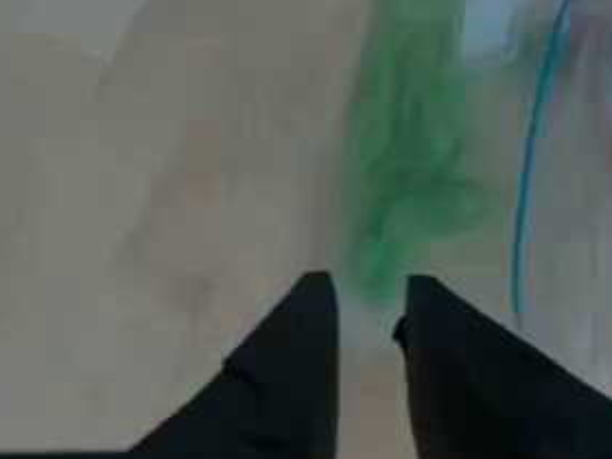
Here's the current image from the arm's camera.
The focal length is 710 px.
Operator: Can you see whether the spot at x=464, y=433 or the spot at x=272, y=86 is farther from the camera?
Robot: the spot at x=272, y=86
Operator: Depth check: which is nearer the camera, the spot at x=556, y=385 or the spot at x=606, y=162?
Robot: the spot at x=556, y=385
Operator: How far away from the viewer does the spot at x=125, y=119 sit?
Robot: about 29.5 cm
